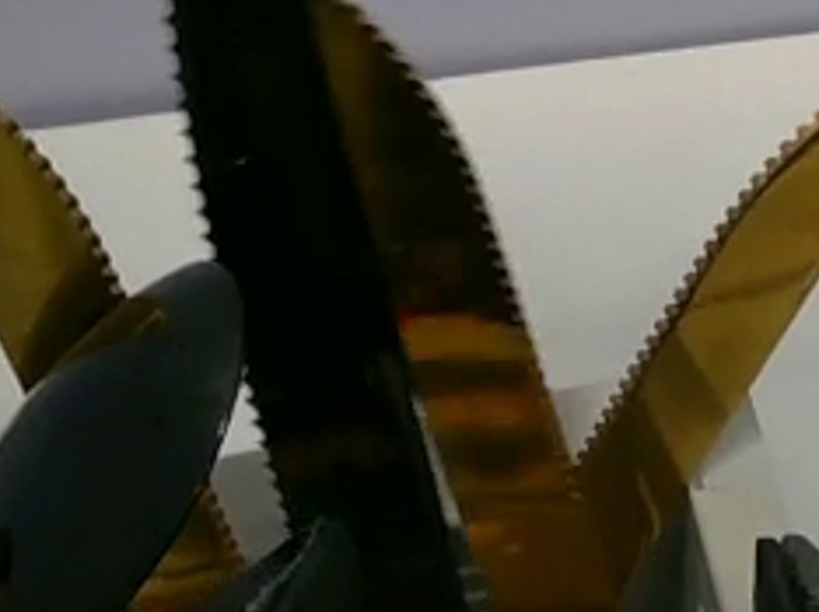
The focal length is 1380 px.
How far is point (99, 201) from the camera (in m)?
0.348
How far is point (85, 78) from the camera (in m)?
0.350
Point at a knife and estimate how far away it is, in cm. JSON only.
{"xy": [285, 222], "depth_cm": 13.3}
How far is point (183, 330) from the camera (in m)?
0.131
